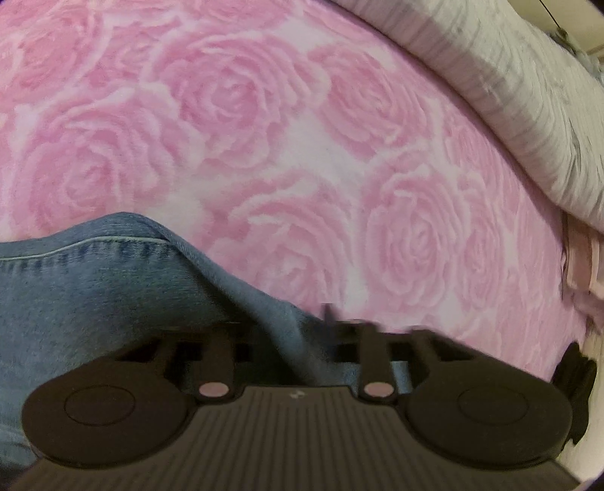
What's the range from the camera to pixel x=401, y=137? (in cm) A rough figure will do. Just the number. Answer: 23
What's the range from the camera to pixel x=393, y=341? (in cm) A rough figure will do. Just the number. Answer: 9
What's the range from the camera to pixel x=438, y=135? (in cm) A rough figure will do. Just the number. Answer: 25
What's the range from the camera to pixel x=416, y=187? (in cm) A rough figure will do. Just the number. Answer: 23
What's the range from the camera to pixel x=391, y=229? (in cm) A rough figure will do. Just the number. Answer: 21
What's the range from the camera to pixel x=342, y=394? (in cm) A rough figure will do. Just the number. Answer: 6
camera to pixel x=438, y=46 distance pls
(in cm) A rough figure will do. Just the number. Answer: 21
